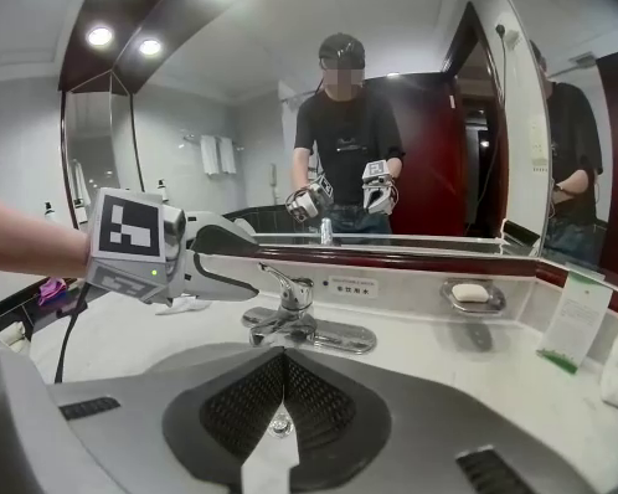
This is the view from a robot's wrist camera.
**Given point 135,312 and point 436,320, return the one closer to the camera.**
point 436,320

**Quick one: depth of point 189,351 in metres?**
0.276 m

**Point 222,277 — depth in metres?**
0.205 m

**Quick one: depth of point 277,122 in metres?**
1.612 m

**How far is point 135,312 away from point 269,91 in metres?**
2.057 m

**I'm trying to figure out if point 269,91 or point 428,164 is closer to the camera. Which?**
point 428,164

**What's the spatial distance between point 436,320 and point 277,122 in metres?**
1.944 m

